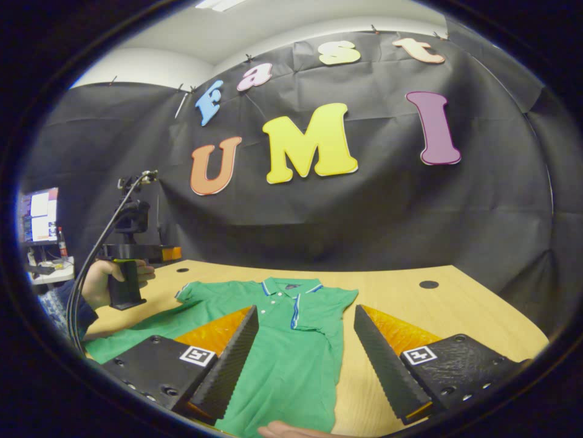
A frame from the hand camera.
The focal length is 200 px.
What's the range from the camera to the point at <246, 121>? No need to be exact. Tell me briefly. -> Around 78 cm.
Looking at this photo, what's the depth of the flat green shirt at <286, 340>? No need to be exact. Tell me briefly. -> Estimated at 27 cm.
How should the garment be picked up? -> Pinch an edge of the fabric gently and lift slowly so it doesn't bunch up.
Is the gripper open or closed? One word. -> Open
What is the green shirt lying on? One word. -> Table
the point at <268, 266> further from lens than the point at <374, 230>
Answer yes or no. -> Yes.
